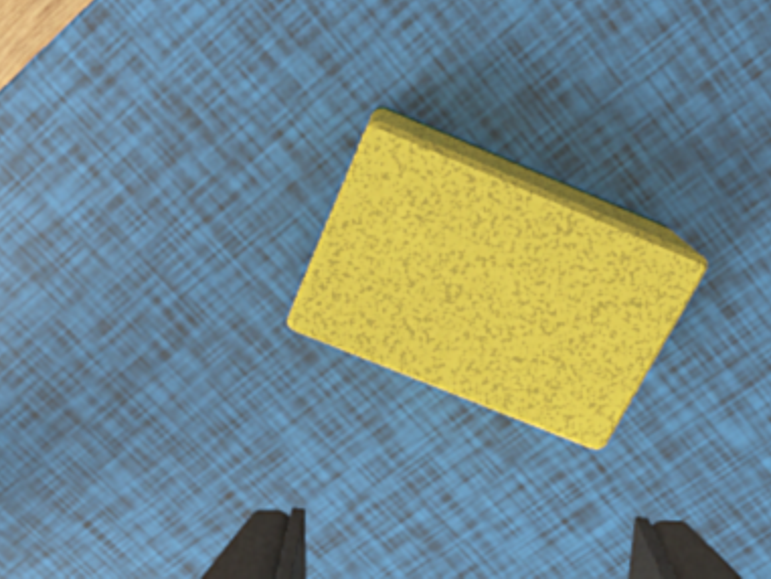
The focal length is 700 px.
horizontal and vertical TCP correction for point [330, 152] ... Left: 3.5 centimetres and up: 3.0 centimetres.
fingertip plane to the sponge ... 11.5 centimetres.
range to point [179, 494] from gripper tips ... 21.1 centimetres.
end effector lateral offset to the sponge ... Right: 1.8 centimetres.
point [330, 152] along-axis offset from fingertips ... 15.1 centimetres.
